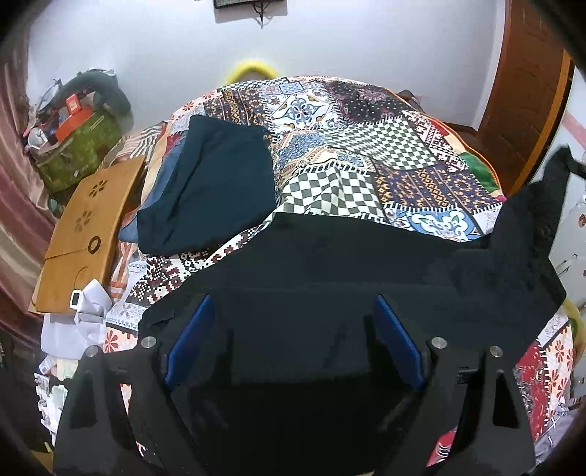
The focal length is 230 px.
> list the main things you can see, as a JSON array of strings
["patchwork bedspread", "black garment", "folded dark teal garment", "cardboard box", "white plug or adapter", "wooden door", "curtain", "gripper fingers"]
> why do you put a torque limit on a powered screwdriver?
It keeps you from overtightening, which can strip the screw or damage the part.
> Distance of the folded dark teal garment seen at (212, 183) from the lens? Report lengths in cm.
38.7 cm
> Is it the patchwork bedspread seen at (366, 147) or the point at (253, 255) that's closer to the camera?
The point at (253, 255)
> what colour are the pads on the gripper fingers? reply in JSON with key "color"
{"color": "blue"}
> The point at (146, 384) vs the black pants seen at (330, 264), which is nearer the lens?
The point at (146, 384)
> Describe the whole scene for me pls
A bed with a busy patchwork cover has a large black garment spread over it and a folded dark teal one further back. A cardboard box and some clutter sit on the left, and a wooden door is at the back right. Black gripper fingers with blue pads reach in from the bottom.
